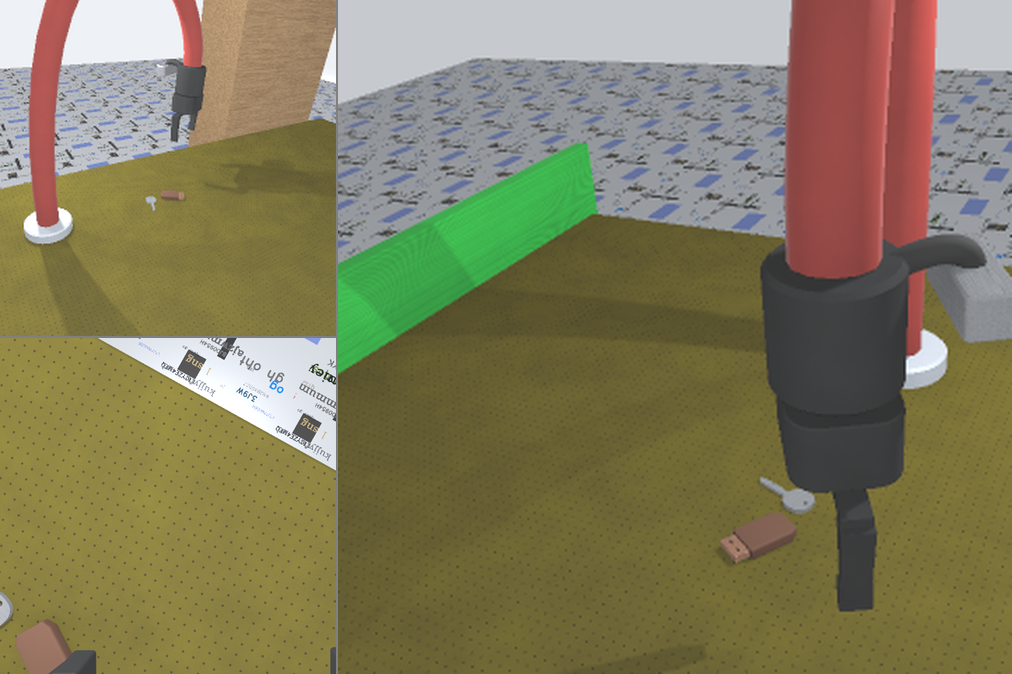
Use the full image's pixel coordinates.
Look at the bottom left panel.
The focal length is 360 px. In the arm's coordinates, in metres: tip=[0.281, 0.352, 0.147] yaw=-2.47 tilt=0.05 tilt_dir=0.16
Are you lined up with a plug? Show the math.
Plug: at (42, 647)
Going straight down, the gripper lands at: (220, 601)
Offset right in the image ≈ -0.118 m
Offset up in the image ≈ -0.028 m
Image right, in the arm's axes = (cos(yaw), sin(yaw)) = (cos(-2.47), sin(-2.47)) = (-0.783, -0.622)
Image up, in the arm's axes = (-sin(yaw), cos(yaw)) = (0.622, -0.783)
Move = offset right * image right + offset up * image up = -0.118 * (-0.783, -0.622) + (-0.028) * (0.622, -0.783) = (0.075, 0.095) m
Goal = tip + move = (0.281, 0.352) + (0.075, 0.095) = (0.356, 0.447) m
Distance to move = sqrt(0.075^2 + 0.095^2) = 0.121 m
Lined up (within 0.02 m)? 0.121 >= 0.02, so no
